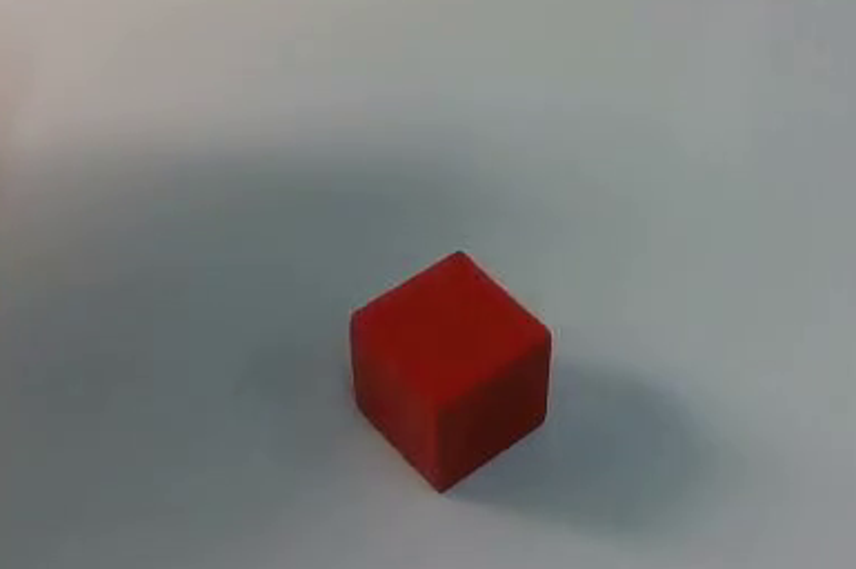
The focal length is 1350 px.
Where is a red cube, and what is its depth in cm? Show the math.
Position in the image: (450, 367)
Opposite edges: (398, 287), (507, 447)
Apparent span = sqrt((507 - 398)^2 + (447 - 287)^2) = 194 px
Actual span: about 6.8 cm
Distance = focal length * actual span / apparent span = 1350 * 6.8 / 194 = 47.3 cm
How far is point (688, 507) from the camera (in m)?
0.466
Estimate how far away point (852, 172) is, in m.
0.578
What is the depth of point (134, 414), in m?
0.492
